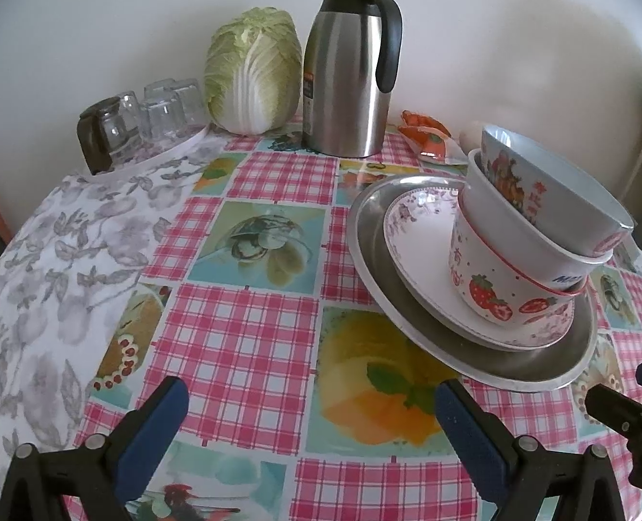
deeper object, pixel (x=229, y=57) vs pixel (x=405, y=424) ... Pixel (x=229, y=57).
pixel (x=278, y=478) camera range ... 14.3 cm.
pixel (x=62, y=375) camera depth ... 16.7 cm.
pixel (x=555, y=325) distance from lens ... 17.0 cm.
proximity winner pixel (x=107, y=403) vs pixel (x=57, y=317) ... Pixel (x=107, y=403).
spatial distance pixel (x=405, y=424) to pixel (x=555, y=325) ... 13.9 cm.
